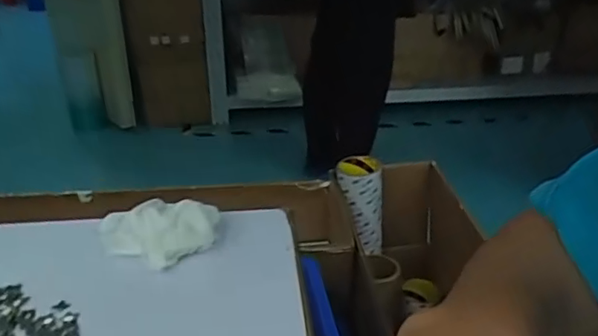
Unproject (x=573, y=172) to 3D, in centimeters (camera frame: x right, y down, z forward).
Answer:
(16.0, 0.3, 34.0)

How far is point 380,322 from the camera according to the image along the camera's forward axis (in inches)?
42.71

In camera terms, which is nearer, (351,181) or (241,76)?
(351,181)

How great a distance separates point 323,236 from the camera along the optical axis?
1.187 metres

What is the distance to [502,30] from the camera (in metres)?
2.663

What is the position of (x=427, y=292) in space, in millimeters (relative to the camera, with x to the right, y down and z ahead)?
(286, 278, 1295)

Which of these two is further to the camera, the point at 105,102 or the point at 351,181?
the point at 105,102

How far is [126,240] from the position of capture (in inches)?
13.35

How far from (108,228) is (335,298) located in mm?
701

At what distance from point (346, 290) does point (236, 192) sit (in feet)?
1.042

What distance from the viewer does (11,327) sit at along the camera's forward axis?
292mm

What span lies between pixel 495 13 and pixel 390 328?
197.4cm

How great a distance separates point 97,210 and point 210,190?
0.222 metres

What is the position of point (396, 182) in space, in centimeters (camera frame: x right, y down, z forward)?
(21.2, 3.1, 125.7)

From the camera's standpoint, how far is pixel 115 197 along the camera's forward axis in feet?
3.818

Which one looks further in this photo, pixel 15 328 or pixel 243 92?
pixel 243 92

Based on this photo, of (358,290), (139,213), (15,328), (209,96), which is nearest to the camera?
(15,328)

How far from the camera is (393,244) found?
133.1 centimetres

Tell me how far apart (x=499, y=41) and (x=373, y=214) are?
1808 mm

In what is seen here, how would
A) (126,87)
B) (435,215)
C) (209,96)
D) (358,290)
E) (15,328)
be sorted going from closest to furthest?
(15,328), (358,290), (435,215), (126,87), (209,96)

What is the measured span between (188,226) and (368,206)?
0.855 m

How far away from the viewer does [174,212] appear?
35.0 centimetres

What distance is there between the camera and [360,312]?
3.477ft
